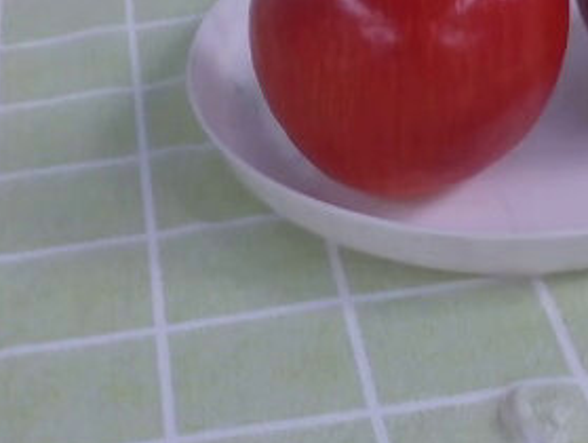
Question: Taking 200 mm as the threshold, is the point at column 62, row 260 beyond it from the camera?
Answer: Yep

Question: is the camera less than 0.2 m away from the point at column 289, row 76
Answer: Nope

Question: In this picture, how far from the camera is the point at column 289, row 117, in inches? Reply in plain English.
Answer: The camera sees the point at column 289, row 117 at a depth of 13.4 in.

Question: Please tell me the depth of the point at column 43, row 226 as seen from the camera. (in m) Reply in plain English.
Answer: The camera is separated from the point at column 43, row 226 by 0.365 m.

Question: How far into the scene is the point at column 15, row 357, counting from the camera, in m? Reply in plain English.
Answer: The camera sees the point at column 15, row 357 at a depth of 0.322 m.

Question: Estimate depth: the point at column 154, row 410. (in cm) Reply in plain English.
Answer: Measured from the camera, the point at column 154, row 410 is 30.4 cm away.

